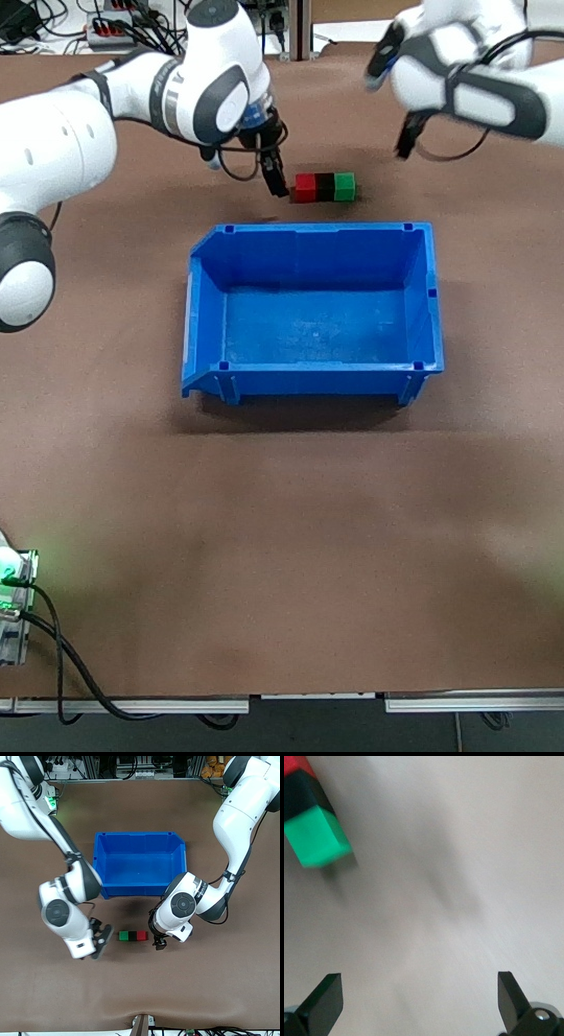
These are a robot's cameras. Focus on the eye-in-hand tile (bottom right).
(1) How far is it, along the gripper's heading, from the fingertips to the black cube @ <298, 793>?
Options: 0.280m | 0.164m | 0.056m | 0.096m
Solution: 0.056m
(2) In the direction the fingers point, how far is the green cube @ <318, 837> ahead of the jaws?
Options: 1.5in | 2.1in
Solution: 2.1in
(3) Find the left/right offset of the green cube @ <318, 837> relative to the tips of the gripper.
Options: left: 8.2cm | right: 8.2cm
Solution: left: 8.2cm
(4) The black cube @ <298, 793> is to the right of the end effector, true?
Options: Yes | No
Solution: No
